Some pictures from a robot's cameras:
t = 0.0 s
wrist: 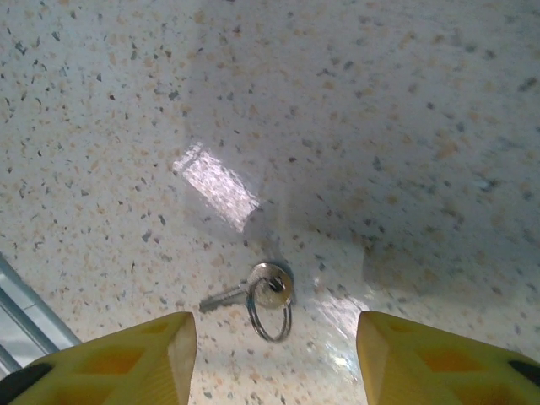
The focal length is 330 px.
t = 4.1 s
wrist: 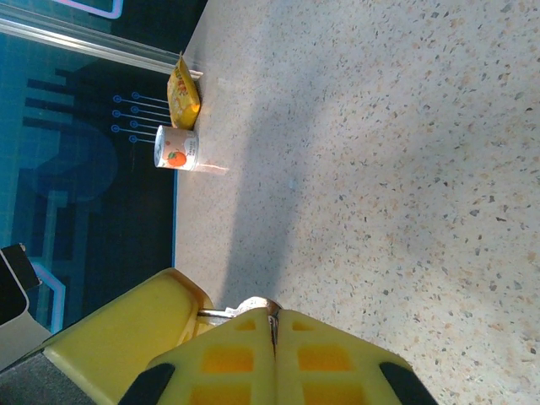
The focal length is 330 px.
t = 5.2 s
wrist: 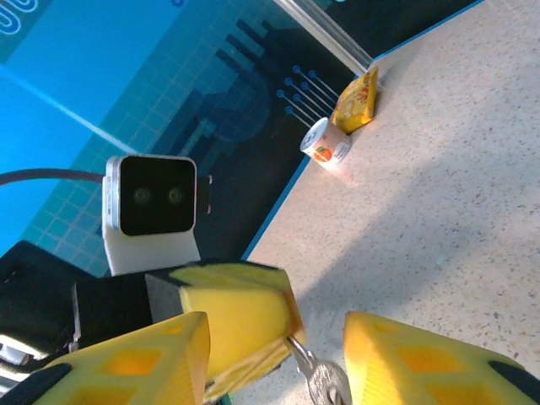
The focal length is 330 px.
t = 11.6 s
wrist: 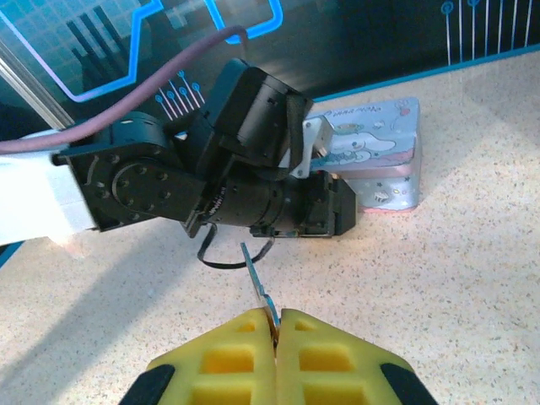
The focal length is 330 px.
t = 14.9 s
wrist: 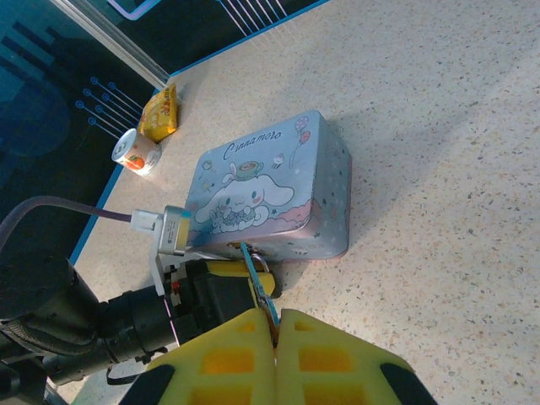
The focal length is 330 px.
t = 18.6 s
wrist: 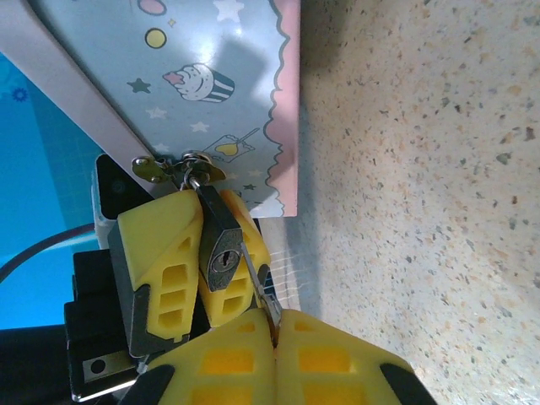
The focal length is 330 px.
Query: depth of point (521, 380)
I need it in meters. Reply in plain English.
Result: The estimated depth of point (521, 380) from the camera is 0.102 m.
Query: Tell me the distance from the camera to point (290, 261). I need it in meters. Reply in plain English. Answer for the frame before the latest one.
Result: Point (290, 261) is at a depth of 0.342 m.
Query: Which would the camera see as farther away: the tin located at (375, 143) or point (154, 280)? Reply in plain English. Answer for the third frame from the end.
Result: Of the two, the tin located at (375, 143) and point (154, 280), the farther is point (154, 280).
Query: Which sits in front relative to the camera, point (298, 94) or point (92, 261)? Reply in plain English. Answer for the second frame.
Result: Between point (298, 94) and point (92, 261), the lens is nearest to point (298, 94).
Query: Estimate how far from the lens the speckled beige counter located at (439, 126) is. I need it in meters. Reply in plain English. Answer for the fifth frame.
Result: The speckled beige counter located at (439, 126) is at a depth of 0.315 m.
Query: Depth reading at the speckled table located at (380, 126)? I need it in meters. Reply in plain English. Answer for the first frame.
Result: The speckled table located at (380, 126) appears at a camera distance of 0.096 m.
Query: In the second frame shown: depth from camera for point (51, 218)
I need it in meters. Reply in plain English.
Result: Judging by eye, point (51, 218) is 0.657 m from the camera.
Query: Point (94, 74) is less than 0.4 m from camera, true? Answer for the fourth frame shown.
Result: no
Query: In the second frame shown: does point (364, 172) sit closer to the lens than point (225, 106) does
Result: yes
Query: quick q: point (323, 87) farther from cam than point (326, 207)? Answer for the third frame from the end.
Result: yes
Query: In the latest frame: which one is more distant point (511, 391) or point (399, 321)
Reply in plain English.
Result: Of the two, point (511, 391) and point (399, 321), the farther is point (399, 321).
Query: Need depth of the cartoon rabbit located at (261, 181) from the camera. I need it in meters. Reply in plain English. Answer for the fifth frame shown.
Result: The depth at the cartoon rabbit located at (261, 181) is 0.307 m.
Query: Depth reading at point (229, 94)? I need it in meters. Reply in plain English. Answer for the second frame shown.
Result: The range from the camera to point (229, 94) is 0.467 m.
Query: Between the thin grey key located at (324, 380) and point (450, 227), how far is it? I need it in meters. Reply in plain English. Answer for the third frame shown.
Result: The distance separating point (450, 227) and the thin grey key located at (324, 380) is roughly 0.261 m.
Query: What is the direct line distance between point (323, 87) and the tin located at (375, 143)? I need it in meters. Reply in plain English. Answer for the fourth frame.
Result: The distance of point (323, 87) from the tin located at (375, 143) is about 0.340 m.
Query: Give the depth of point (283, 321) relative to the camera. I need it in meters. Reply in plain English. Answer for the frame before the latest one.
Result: The estimated depth of point (283, 321) from the camera is 0.082 m.
